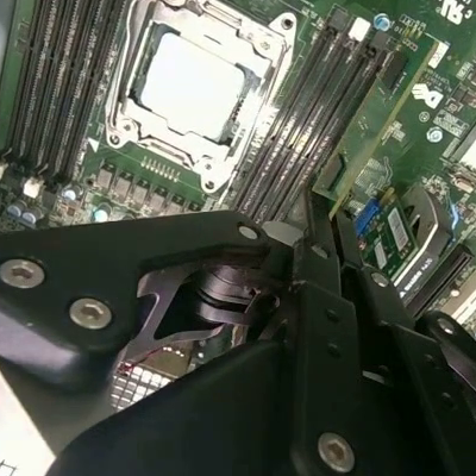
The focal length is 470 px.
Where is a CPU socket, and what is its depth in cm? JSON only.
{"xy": [200, 68], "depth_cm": 22.7}
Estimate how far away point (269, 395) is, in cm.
7.7
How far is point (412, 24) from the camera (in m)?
0.219
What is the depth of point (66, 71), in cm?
23.4
